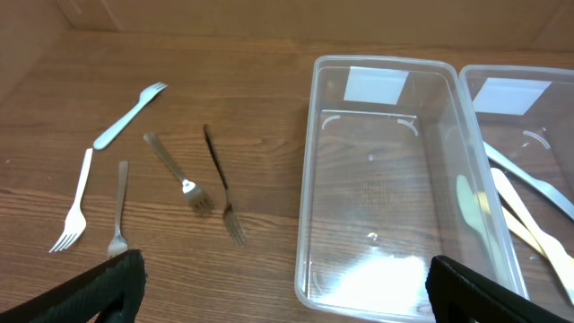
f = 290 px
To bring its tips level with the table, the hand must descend 258 mm.
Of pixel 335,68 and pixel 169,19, pixel 169,19 is lower.
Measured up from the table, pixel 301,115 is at 0 mm.
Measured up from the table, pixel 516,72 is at 96 mm.
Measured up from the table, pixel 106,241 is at 0 mm.
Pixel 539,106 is 42 mm above the table.
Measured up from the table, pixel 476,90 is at 65 mm.
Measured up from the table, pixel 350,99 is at 27 mm.
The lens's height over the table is 356 mm.
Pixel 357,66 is 89 mm above the table.
